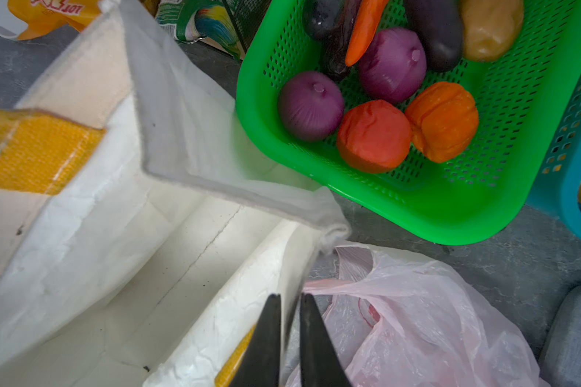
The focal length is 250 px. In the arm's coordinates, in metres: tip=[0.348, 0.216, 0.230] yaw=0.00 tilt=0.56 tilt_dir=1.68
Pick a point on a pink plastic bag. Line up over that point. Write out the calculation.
Pink plastic bag: at (410, 328)
Going straight down, the gripper lands at: (286, 300)
Error right in the image ≈ 0.127 m
Error up in the image ≈ -0.106 m
Image right, in the arm's axes = (cos(yaw), sin(yaw)) = (cos(0.00), sin(0.00)) = (1.000, 0.000)
Image up, in the arm's axes = (-sin(yaw), cos(yaw)) = (0.000, 1.000)
Move = error right × image right + error up × image up = 0.127 × (1.000, 0.000) + (-0.106) × (0.000, 1.000) = (0.127, -0.106) m
New position = tip + move = (0.348, 0.216) + (0.127, -0.106) = (0.475, 0.110) m
Length of the move = √(0.127² + (-0.106)²) = 0.165 m
Lined up before the move (within 0.02 m)? 0.165 ≥ 0.02, so no
